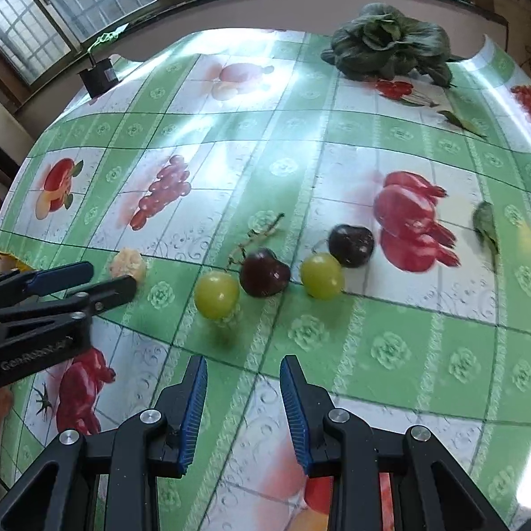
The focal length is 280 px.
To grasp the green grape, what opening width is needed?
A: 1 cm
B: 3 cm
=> B
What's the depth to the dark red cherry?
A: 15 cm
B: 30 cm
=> A
